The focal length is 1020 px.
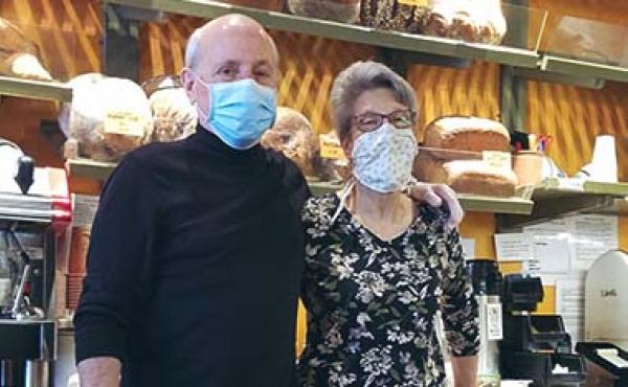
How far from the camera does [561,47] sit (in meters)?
3.50

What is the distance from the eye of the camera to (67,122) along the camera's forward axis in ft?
8.89

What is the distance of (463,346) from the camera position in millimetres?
2385

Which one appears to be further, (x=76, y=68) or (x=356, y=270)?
(x=76, y=68)

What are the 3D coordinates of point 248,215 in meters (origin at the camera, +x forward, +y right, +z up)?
(2.00, -0.13, -0.04)

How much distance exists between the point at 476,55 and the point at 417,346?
4.39 ft

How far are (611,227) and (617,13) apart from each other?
86cm

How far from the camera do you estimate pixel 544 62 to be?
3418mm

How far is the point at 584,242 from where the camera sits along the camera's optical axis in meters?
3.82

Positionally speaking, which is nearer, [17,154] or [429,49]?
[17,154]

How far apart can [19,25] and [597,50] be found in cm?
198

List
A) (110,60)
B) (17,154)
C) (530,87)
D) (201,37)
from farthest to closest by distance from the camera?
1. (530,87)
2. (110,60)
3. (17,154)
4. (201,37)

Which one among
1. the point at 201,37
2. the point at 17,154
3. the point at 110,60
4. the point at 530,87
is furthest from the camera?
the point at 530,87

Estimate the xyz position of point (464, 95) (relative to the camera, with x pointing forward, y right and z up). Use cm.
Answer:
(364, 54, 35)

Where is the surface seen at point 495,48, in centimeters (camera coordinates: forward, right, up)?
(321, 57, 46)

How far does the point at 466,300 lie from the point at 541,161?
109 cm

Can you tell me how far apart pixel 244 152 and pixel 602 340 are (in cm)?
213

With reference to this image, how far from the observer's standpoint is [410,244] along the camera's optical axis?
2.20m

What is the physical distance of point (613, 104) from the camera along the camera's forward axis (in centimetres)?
400

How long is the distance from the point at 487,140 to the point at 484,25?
14.3 inches

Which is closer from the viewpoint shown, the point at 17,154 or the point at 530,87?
the point at 17,154

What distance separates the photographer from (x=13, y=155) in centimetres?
238

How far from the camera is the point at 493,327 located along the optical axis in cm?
321
